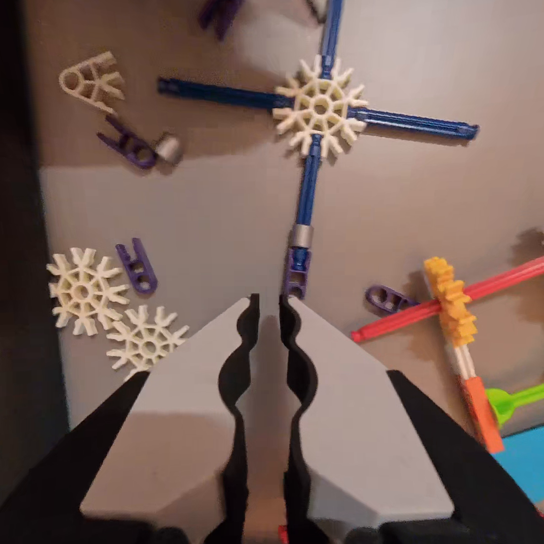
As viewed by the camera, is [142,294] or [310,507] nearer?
[310,507]

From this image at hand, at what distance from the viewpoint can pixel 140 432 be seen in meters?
0.07

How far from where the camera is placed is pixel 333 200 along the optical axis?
17.3cm

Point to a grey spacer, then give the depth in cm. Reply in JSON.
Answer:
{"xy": [301, 235], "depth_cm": 16.5}

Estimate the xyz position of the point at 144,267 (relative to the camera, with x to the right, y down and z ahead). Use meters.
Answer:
(-0.056, 0.000, 0.168)

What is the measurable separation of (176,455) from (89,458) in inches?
0.64

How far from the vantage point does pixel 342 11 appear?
0.17 m

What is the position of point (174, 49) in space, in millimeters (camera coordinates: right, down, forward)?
(-40, -88, 173)

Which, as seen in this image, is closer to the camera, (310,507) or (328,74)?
(310,507)

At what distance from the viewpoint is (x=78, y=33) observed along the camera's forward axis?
17.2cm

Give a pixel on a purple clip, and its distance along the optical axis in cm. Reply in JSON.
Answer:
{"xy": [296, 275], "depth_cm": 17.0}

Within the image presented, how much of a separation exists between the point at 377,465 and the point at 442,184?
140 millimetres

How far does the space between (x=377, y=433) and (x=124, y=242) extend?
0.14 metres

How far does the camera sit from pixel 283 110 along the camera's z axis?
17.0 centimetres

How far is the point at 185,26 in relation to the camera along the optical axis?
0.17 meters

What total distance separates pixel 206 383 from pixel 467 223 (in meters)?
0.14

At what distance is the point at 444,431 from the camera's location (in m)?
0.07

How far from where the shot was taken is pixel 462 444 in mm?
71

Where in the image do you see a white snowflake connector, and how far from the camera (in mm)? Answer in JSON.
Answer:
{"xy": [319, 109], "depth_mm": 174}
